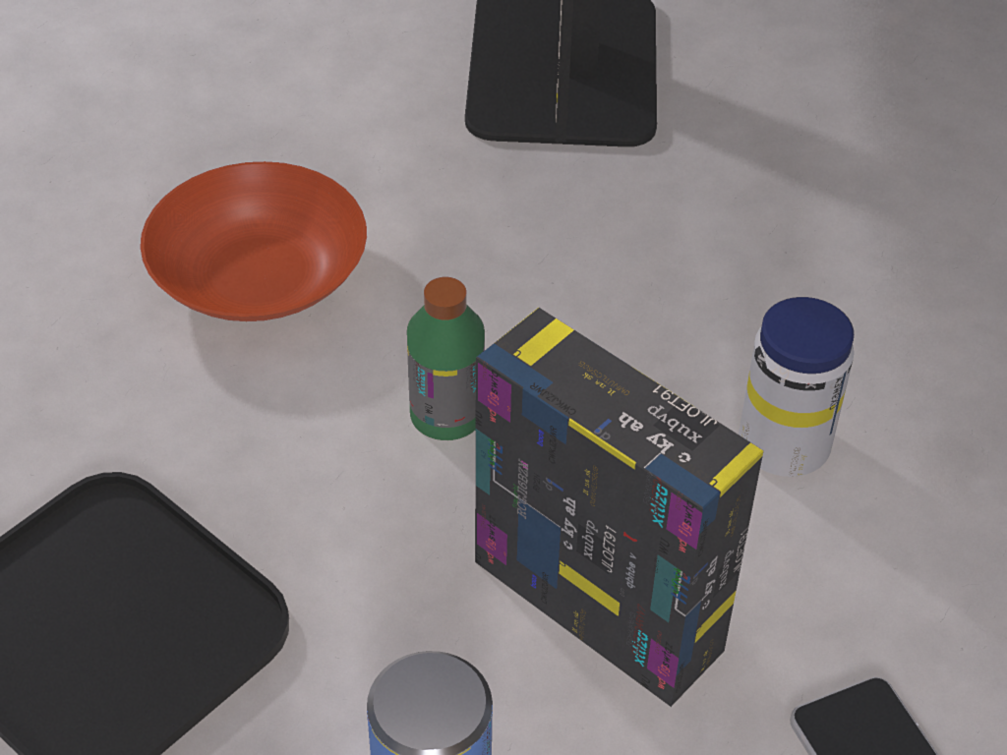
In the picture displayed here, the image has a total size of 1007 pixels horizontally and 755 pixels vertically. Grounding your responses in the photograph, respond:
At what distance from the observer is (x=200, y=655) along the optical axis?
1166 millimetres

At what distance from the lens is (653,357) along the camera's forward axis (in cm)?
135.9

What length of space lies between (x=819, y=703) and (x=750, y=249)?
43.9cm

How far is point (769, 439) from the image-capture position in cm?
125.1

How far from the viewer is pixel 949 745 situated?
3.713ft

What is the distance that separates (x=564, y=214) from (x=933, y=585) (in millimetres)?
452

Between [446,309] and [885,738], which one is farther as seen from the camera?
[446,309]

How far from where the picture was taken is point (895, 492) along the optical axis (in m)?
1.272

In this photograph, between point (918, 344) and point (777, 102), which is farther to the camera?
point (777, 102)

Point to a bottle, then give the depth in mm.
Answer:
[444, 362], 1235 mm

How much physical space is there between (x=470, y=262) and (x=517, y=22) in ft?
1.038

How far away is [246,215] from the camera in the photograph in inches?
56.91

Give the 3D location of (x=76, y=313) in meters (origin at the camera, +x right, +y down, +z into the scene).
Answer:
(-0.339, -0.051, 1.382)

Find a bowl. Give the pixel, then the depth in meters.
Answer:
(254, 240), 1.435 meters

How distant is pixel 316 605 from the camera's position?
3.931 ft

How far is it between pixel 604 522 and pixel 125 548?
1.189ft

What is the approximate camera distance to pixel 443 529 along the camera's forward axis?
124.3cm

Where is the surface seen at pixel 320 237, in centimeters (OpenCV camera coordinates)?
(-15.0, -11.5, 143.0)

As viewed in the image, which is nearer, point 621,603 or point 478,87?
point 621,603
